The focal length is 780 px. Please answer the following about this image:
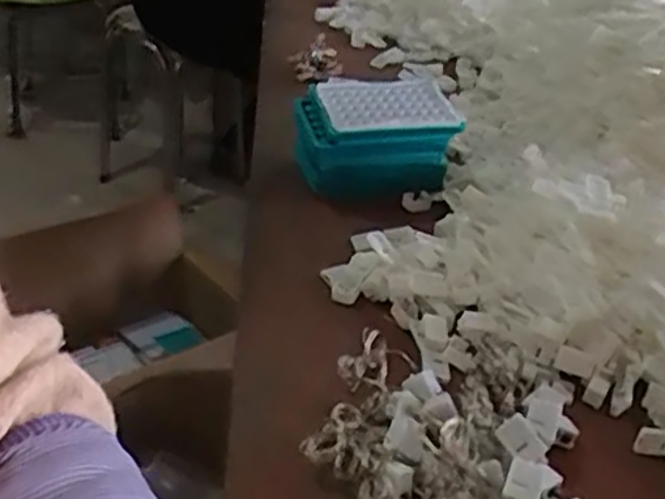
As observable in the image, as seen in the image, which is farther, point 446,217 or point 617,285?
point 446,217

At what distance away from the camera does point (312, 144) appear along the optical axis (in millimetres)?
761

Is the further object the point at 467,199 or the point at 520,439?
the point at 467,199

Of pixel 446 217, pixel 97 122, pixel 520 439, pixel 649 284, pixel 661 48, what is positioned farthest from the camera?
pixel 97 122

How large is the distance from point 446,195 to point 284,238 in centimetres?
16.9

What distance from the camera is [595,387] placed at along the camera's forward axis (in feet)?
1.801

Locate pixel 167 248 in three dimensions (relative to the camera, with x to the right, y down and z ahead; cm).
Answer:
(-38.2, -0.2, 182.3)

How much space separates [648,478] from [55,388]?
377mm

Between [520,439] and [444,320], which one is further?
[444,320]

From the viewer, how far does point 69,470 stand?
311 millimetres

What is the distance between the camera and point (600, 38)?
1.083m

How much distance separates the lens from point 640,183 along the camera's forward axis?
2.390ft

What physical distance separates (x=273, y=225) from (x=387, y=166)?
0.429 ft

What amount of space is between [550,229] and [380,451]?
30.1cm

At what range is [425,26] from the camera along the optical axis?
136.5cm

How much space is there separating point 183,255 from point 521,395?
4.402 feet

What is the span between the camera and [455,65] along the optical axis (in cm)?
117.7

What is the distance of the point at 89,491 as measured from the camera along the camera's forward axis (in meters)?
0.303

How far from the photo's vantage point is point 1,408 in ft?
1.052

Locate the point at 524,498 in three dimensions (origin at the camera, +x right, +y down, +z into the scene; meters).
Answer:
(0.104, 0.134, 0.422)

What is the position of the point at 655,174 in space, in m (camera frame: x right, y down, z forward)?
(0.300, -0.070, 0.727)

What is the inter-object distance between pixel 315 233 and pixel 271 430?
26.4 cm

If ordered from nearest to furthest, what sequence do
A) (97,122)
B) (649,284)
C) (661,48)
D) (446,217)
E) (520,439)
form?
(520,439) → (649,284) → (446,217) → (661,48) → (97,122)
